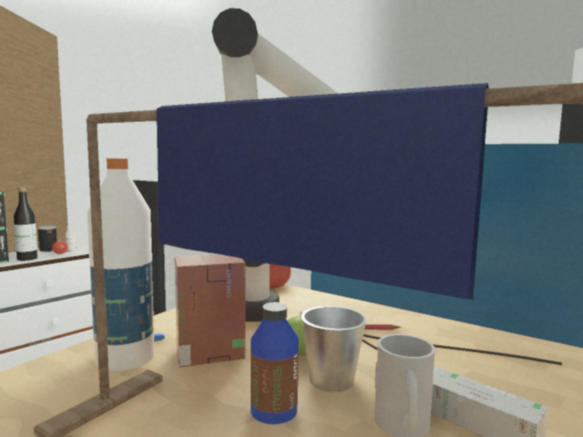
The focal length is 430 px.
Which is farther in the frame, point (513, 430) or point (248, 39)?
point (248, 39)

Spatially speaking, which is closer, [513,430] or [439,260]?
[439,260]

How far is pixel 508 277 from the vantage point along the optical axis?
1.06m

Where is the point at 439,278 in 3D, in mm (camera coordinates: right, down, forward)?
(100, 41, 292)

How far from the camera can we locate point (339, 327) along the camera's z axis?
2.116 ft

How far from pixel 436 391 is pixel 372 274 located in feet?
0.99

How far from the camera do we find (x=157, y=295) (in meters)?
2.52

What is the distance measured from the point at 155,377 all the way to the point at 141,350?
0.07 m

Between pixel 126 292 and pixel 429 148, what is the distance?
1.626 feet

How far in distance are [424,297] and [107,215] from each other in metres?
0.88

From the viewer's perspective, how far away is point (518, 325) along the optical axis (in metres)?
1.06

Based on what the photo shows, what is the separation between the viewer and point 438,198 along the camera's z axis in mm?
288

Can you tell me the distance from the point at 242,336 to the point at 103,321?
0.22m

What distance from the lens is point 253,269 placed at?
32.93 inches

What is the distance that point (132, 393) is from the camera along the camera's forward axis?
0.56 meters

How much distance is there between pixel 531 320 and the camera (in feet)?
3.42

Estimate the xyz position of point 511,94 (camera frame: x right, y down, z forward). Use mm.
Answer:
(134, -76, 263)

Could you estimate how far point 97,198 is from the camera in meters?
0.51

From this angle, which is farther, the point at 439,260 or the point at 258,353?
the point at 258,353

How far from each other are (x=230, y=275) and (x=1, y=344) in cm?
142.5

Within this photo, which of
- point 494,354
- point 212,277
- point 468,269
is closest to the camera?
point 468,269

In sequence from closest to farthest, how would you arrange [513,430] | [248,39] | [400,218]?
[400,218] → [513,430] → [248,39]

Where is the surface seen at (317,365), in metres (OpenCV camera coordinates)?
(0.035, 0.200, 0.586)
